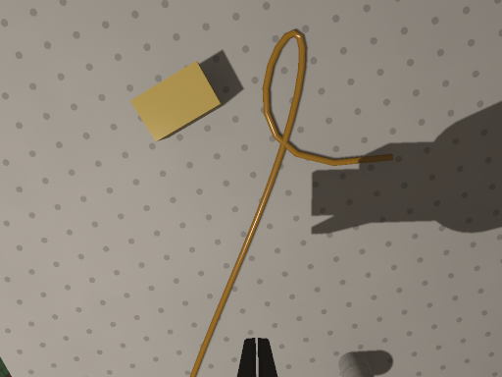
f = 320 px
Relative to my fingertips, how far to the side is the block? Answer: I'd say 45 mm left.
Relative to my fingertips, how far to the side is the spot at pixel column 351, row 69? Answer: I'd say 63 mm right.
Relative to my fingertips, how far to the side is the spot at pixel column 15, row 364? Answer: I'd say 194 mm left.
